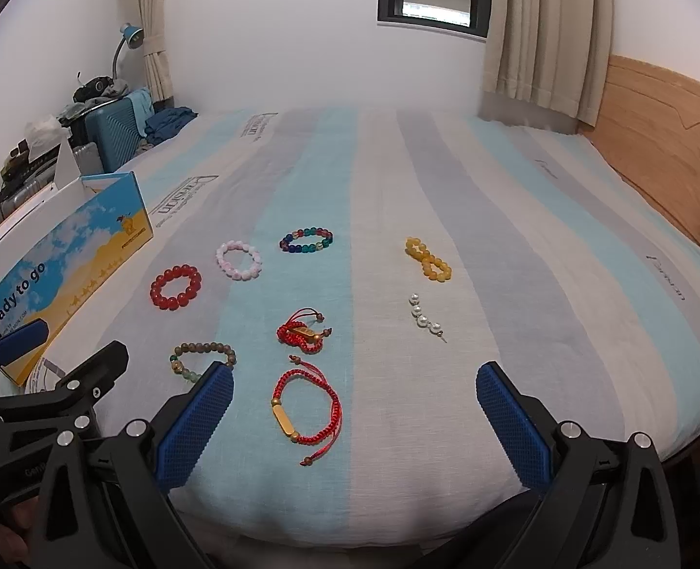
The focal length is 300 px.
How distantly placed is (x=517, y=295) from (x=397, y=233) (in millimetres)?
194

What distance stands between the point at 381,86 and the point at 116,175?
1112 mm

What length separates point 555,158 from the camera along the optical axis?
87.0cm

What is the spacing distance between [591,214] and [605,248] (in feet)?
0.610

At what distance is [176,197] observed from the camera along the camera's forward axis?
1.843ft

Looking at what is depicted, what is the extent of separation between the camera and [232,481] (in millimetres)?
185

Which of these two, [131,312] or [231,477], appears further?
[131,312]

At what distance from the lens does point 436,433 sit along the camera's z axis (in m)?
0.219

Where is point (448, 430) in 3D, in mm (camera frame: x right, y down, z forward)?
(82, 123, 221)

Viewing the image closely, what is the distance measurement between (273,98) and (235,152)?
53.1cm

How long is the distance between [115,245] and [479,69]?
142.3 centimetres

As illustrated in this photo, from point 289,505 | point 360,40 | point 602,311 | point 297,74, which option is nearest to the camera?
point 289,505

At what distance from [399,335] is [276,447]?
160 millimetres

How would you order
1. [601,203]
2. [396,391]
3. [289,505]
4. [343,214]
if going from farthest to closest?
[601,203] → [343,214] → [396,391] → [289,505]

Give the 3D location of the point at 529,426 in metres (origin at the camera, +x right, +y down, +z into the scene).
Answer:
(0.050, 0.040, 0.066)

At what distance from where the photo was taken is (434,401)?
24.3cm

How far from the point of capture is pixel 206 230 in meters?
0.438

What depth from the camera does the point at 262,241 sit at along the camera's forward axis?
1.368 feet

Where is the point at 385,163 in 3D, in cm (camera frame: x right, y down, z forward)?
(8.7, -30.0, 69.9)

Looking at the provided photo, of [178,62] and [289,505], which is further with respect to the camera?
[178,62]

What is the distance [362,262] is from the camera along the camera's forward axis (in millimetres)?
382

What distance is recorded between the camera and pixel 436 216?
1.597 feet

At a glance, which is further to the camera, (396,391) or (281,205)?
(281,205)
